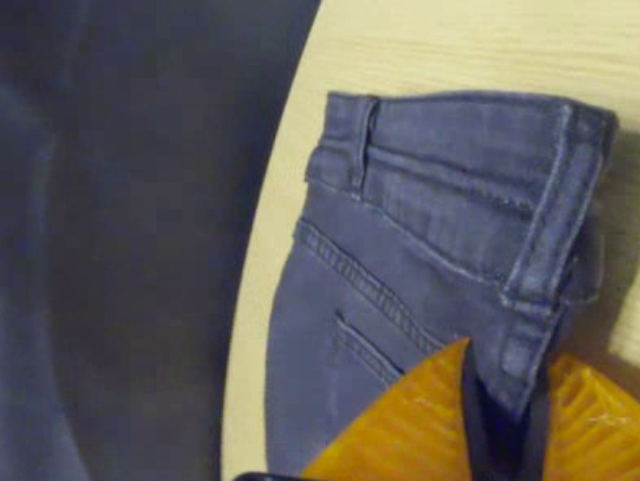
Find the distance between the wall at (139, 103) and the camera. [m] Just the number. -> 0.406
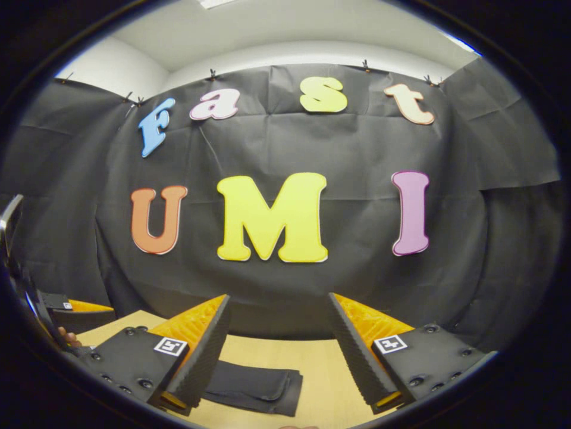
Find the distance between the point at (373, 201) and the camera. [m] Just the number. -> 0.534
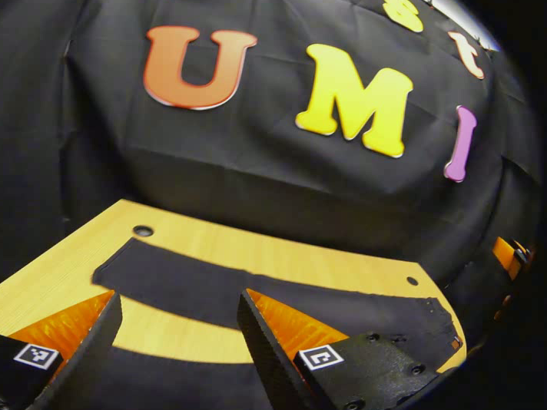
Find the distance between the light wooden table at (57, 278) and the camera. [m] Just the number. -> 0.268
